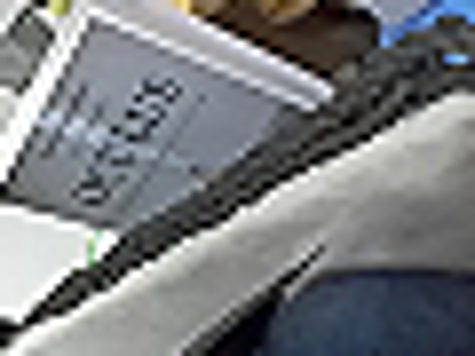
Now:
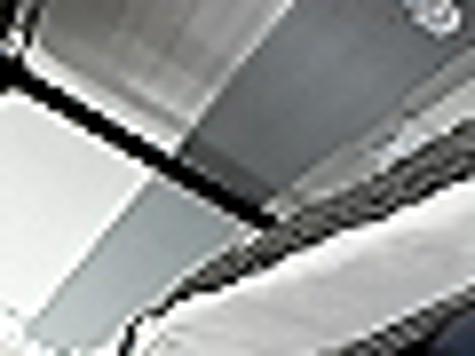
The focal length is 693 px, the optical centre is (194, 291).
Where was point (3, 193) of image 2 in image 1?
out of view
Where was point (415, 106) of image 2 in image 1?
out of view
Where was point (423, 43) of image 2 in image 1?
out of view
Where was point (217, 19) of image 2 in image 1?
out of view
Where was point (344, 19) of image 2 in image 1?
out of view
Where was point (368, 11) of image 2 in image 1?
out of view
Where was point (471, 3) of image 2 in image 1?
out of view
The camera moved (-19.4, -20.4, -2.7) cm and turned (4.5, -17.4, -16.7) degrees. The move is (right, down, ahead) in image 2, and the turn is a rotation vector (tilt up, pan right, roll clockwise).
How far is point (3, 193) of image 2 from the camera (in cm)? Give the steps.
In image 1: out of view, so can't triangulate
Estimated depth ≈ 107.3 cm
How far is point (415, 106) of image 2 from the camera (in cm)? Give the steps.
In image 1: out of view, so can't triangulate
Estimated depth ≈ 65.3 cm
